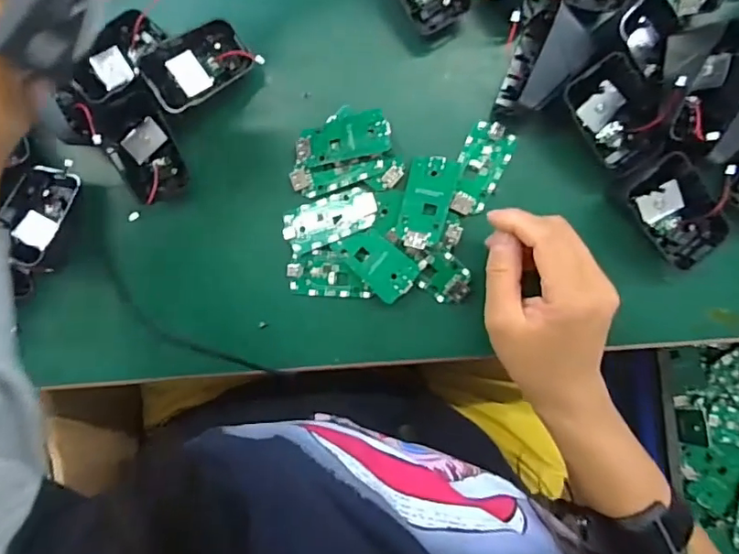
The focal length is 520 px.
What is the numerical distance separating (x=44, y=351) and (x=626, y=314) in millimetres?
484

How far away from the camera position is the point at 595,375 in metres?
0.334

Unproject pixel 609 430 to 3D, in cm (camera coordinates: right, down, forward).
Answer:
(14.4, 9.1, 34.2)

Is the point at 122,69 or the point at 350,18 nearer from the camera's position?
the point at 122,69

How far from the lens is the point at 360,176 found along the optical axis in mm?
350

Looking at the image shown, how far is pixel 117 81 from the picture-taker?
0.333 metres

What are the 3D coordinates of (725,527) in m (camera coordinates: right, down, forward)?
(0.327, 0.228, 0.542)

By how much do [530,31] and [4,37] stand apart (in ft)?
0.999

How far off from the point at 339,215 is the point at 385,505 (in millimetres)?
182

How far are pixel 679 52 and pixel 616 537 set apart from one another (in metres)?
0.293

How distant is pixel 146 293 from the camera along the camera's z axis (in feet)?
1.278

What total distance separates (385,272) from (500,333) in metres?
0.081

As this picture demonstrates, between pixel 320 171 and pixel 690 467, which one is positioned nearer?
pixel 320 171

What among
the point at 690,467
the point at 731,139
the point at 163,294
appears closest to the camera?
the point at 731,139

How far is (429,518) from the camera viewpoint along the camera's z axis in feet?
0.808

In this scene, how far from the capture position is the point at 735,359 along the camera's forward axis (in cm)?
53.2

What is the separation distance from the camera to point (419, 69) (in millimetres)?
351

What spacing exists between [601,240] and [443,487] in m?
0.202

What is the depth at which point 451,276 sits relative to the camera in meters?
0.354

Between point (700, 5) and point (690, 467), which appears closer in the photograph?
point (700, 5)

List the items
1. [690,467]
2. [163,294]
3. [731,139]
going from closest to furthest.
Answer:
[731,139] → [163,294] → [690,467]

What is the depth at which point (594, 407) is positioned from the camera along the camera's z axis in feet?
1.115

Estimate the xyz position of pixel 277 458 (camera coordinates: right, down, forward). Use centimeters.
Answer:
(-4.1, 7.7, 23.5)
